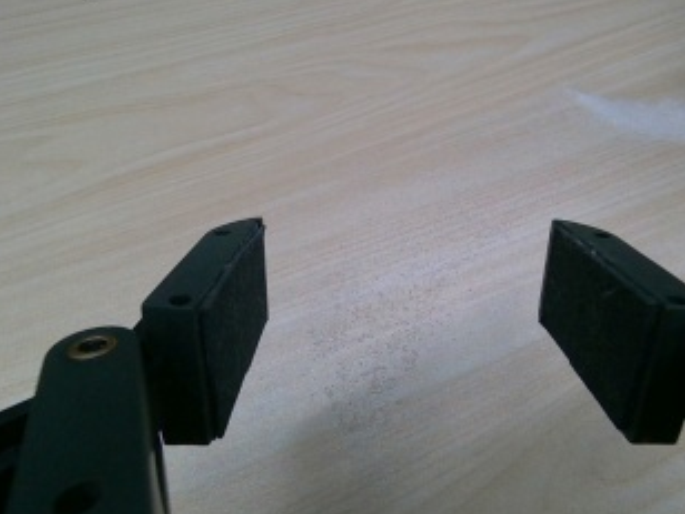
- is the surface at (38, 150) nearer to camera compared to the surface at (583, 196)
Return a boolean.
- false
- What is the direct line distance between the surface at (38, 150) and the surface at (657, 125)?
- 24 centimeters
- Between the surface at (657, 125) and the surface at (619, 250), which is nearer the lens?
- the surface at (619, 250)
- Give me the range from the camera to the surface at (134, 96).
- 21 centimeters
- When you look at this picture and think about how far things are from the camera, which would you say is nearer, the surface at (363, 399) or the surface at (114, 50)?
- the surface at (363, 399)
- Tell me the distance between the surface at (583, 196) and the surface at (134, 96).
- 19 centimeters
